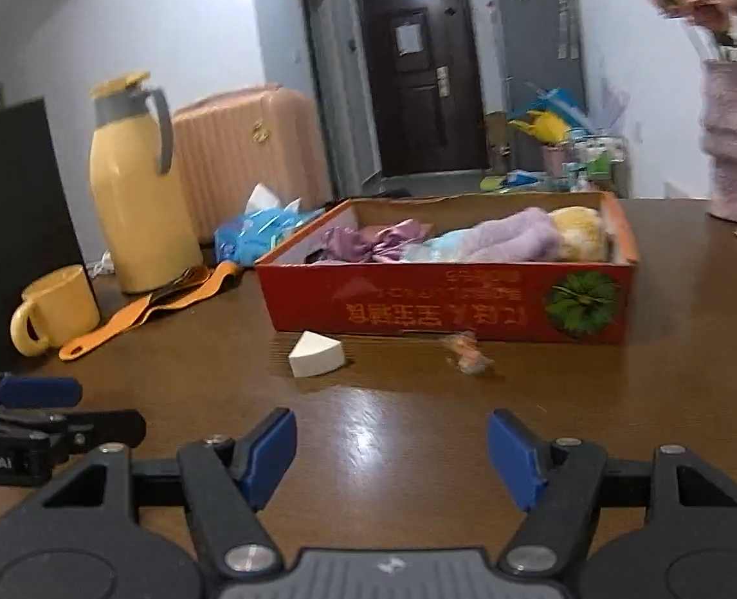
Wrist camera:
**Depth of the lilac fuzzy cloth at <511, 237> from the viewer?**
around 0.445 m

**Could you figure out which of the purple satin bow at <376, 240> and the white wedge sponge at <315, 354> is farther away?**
the purple satin bow

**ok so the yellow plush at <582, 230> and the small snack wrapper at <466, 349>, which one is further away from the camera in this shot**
the yellow plush

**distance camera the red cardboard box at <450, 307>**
around 0.380 m

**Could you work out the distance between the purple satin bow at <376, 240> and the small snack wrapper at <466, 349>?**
around 0.197 m

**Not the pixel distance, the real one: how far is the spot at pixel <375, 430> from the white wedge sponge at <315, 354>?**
around 0.092 m

